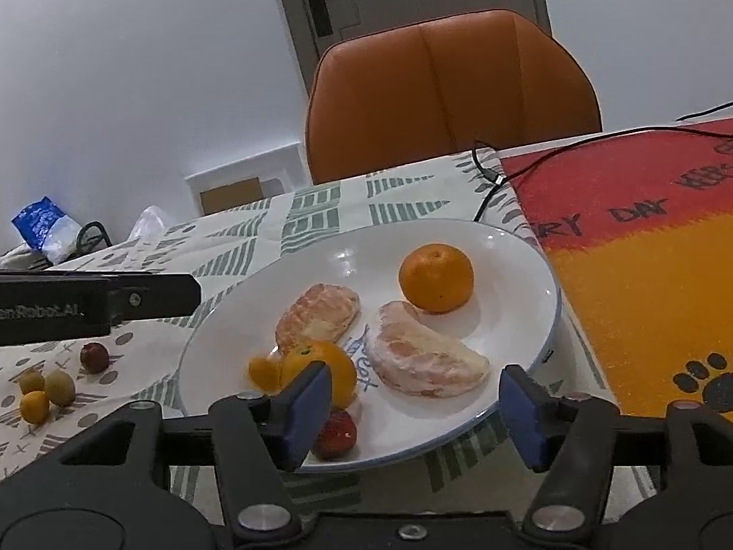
In the real world, how wide is the small orange fruit at column 437, row 271 in centimeters? No need to be exact. Digits only. -> 4
distance from the dark red fruit at column 336, row 438 to the white plate at column 508, row 320 in centimeters? No need to be exact. Digits only. -> 11
